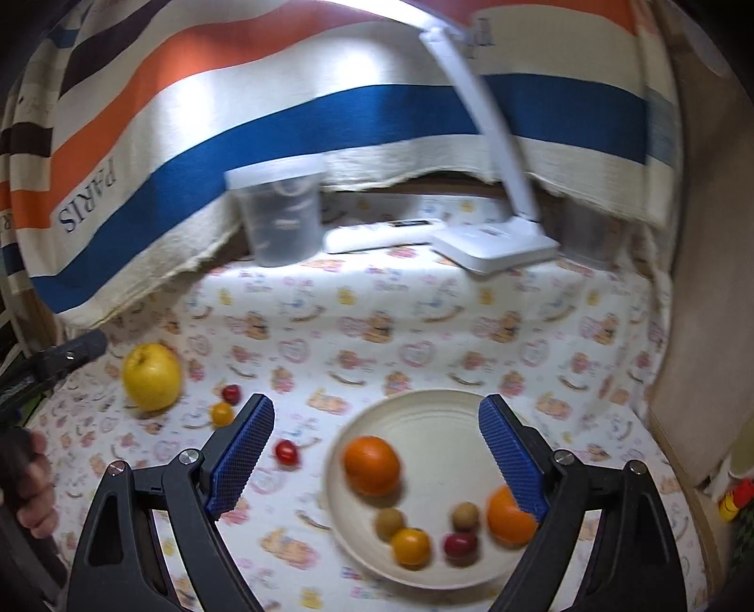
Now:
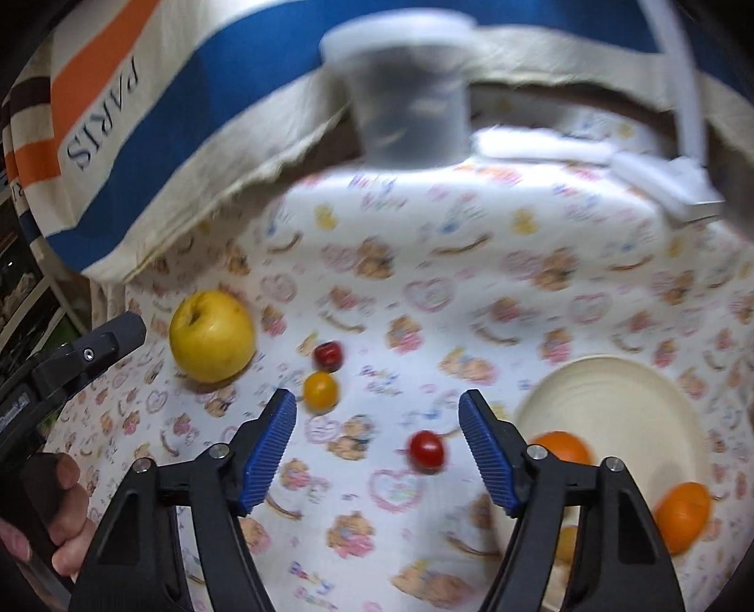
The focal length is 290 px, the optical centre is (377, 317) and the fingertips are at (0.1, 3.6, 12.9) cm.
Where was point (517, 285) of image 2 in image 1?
[352, 341]
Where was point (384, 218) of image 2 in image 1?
[258, 298]
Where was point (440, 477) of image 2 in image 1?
[296, 473]
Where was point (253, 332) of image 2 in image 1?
[181, 376]
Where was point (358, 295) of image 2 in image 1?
[250, 352]
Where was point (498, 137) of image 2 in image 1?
[339, 236]
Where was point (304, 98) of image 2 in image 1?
[214, 215]
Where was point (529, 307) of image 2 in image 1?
[365, 356]
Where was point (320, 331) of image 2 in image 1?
[227, 377]
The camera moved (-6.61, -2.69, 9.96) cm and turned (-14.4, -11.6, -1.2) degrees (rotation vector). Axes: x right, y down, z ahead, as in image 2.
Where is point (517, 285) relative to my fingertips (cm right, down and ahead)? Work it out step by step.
In image 1: (352, 341)
Lens distortion: too large to triangulate
Estimated depth ≈ 19.0 cm
Right of the camera ≈ 10.1 cm
Down from the camera ≈ -2.3 cm
Offset = (right, down, depth) - fingertips = (10.1, -2.3, 19.0) - (0.1, 3.6, 12.9) = (10.0, -5.9, 6.1) cm
Would the fingertips close on that exact spot? no
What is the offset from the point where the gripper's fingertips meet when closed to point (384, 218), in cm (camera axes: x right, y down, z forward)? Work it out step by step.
In image 1: (258, 298)
Lens distortion: too large to triangulate
Estimated depth ≈ 18.0 cm
Right of the camera ≈ 0.5 cm
Down from the camera ≈ -6.4 cm
Offset = (right, down, depth) - fingertips = (0.5, -6.4, 18.0) - (0.1, 3.6, 12.9) = (0.4, -10.0, 5.1) cm
Would the fingertips close on that exact spot? no
